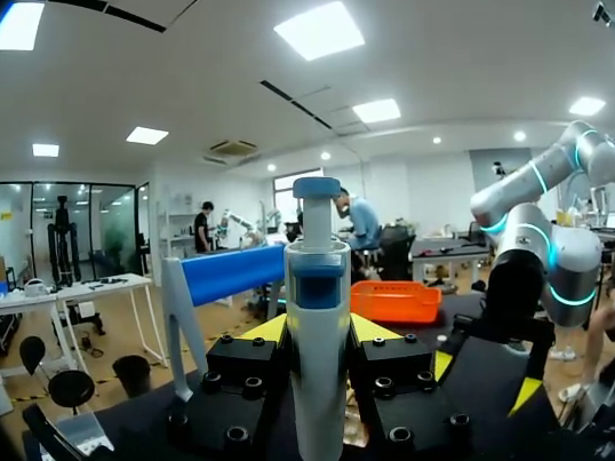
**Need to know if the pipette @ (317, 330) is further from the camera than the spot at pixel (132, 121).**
No.

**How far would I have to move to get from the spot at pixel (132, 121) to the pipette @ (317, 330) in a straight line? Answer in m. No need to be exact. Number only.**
3.7

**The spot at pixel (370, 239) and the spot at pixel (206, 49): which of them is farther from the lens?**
spot at pixel (370, 239)

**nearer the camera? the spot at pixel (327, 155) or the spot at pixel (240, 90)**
spot at pixel (240, 90)

